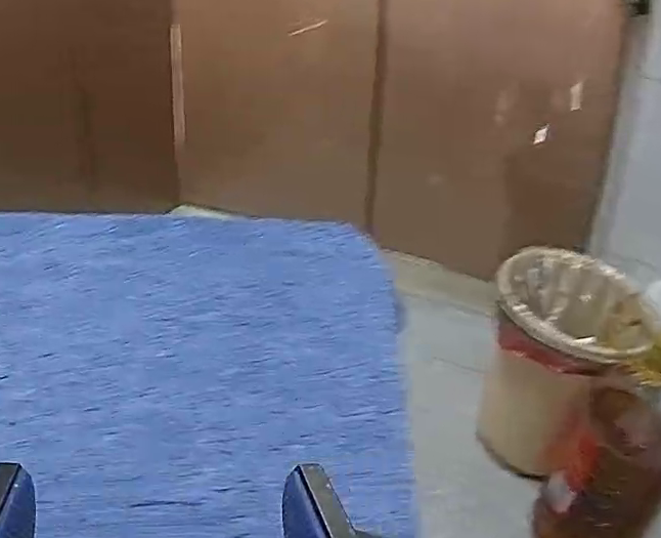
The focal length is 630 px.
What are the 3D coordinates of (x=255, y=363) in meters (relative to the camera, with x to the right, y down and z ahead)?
(-0.047, 0.060, 0.394)

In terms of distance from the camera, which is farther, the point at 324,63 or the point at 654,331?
the point at 324,63

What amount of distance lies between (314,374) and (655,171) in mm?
767

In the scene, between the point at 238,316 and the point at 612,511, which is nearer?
the point at 238,316

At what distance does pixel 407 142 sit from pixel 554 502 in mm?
693

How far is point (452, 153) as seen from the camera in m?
1.17

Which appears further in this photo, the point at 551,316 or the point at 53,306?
the point at 551,316

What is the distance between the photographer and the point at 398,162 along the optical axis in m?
1.22

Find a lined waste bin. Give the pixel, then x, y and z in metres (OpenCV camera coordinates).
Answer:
(560,366), at (0.319, 0.123, 0.811)

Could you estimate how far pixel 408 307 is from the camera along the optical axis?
1.31m

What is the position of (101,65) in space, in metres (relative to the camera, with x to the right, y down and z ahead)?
(-0.389, -0.371, 1.026)

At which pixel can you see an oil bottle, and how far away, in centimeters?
[605,476], 72.1 centimeters

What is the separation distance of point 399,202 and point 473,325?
11.47 inches

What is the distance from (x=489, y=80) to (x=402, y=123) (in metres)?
0.19

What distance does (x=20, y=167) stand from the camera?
0.89 meters

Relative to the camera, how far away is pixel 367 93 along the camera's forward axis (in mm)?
1167

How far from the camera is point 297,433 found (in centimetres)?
34.4

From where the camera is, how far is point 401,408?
1.224 feet

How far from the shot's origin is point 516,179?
1.15 metres
